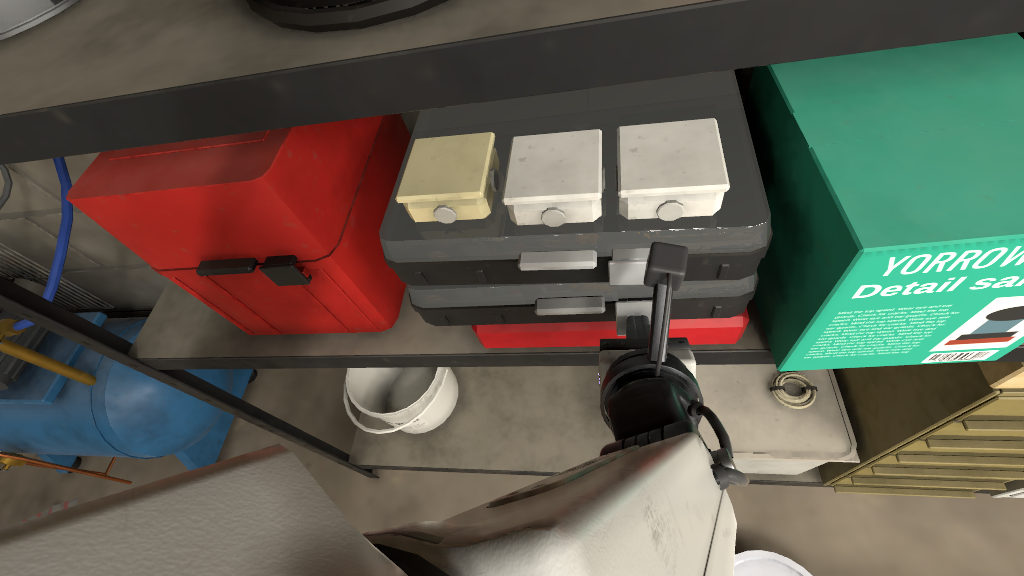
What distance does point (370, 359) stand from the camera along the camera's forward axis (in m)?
0.605

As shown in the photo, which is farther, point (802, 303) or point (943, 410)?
point (943, 410)

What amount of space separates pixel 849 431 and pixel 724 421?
0.210 metres

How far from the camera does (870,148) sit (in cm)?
36.2

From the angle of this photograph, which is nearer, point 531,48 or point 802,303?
point 531,48

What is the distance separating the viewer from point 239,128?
29.7 cm

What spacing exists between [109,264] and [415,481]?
1.033 m

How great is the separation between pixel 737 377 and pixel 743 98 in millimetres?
534

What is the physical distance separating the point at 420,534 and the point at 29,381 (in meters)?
1.545

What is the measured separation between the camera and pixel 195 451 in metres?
1.387

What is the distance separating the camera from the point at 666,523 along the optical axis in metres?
0.098

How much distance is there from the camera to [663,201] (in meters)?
0.365

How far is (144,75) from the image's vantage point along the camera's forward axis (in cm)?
29.6

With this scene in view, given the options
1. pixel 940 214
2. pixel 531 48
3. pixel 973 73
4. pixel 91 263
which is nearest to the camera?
pixel 531 48

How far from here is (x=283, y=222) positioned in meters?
0.439

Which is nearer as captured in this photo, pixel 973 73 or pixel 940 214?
pixel 940 214

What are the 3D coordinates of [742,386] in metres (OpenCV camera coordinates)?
(0.462, 0.197, 0.920)

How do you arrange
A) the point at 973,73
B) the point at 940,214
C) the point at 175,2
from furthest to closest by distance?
the point at 973,73
the point at 175,2
the point at 940,214

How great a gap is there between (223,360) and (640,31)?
0.672 metres

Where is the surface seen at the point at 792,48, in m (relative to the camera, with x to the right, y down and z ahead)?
(0.140, -0.119, 0.228)

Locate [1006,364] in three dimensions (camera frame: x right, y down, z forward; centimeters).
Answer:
(55.6, 8.6, 51.6)

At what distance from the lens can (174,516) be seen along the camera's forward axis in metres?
0.051

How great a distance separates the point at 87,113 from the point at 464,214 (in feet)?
0.868
